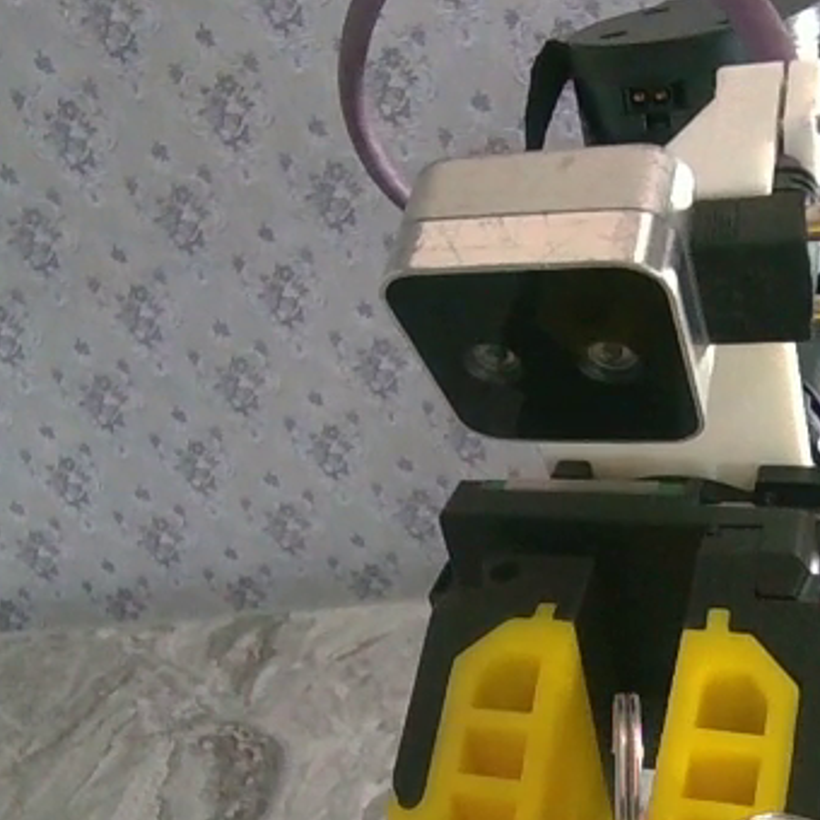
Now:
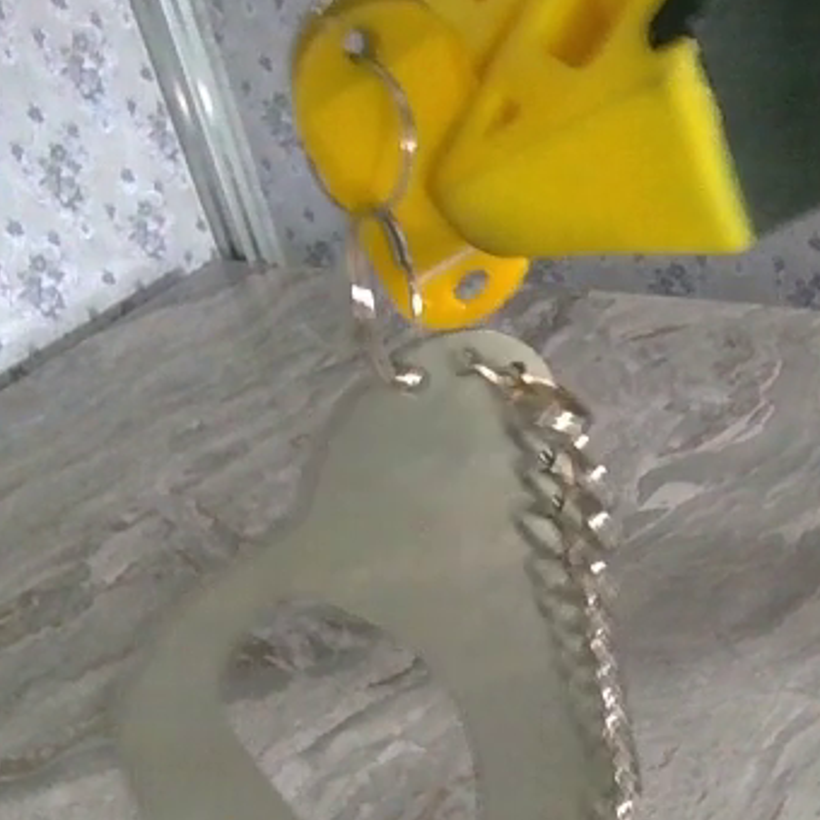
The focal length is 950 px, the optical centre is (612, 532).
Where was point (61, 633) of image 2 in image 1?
out of view
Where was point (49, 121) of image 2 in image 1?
out of view
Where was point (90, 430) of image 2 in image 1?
out of view
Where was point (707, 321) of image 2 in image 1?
[405, 626]
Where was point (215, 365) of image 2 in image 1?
out of view
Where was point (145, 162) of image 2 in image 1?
out of view
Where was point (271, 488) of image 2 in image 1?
out of view
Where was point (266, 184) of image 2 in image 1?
out of view
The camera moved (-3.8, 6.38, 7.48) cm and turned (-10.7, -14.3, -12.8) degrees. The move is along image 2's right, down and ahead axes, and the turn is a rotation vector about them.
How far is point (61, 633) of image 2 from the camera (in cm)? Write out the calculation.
Match in image 1: out of view, so can't triangulate
Depth ≈ 45.3 cm
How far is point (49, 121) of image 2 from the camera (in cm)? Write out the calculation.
Match in image 1: out of view, so can't triangulate
Depth ≈ 70.9 cm
